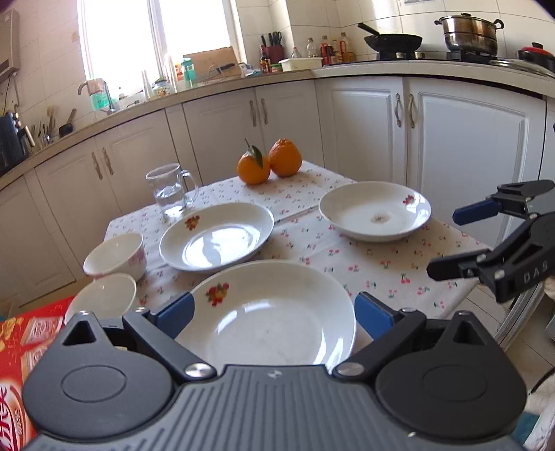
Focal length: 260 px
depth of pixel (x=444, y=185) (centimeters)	85.0
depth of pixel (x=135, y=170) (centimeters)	110.5
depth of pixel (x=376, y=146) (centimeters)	110.6
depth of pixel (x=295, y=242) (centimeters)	38.6
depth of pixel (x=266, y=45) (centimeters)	146.4
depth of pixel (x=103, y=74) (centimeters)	118.7
